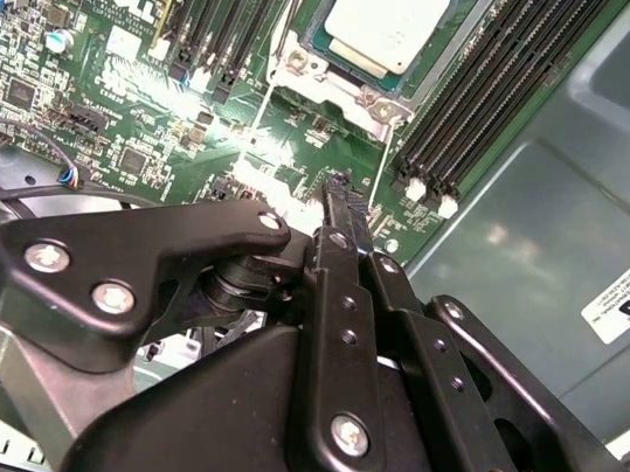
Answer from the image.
Input: Distance of point (53, 205) from the lens? Answer in a sentence.
Output: Point (53, 205) has a depth from the camera of 26.1 cm.
Input: Estimate the distance from the camera to point (77, 77). Answer in a sentence.
Output: The camera sees point (77, 77) at a depth of 21.1 cm.
Input: Tell me how far into the scene point (28, 290) sits, measured from the camera. Answer in a sentence.
Output: From the lens, point (28, 290) is about 6.4 cm away.
Input: Depth to point (613, 459), please. Answer in a sentence.
Output: Point (613, 459) is at a depth of 9.5 cm.
Input: What is the direct line distance between point (28, 290) and point (249, 66)? Answer in a sentence.
Output: Point (28, 290) and point (249, 66) sit about 17.1 cm from each other.
Input: Next, the distance between point (295, 377) and point (77, 77). Answer in a sentence.
Output: distance from point (295, 377) to point (77, 77) is roughly 19.7 cm
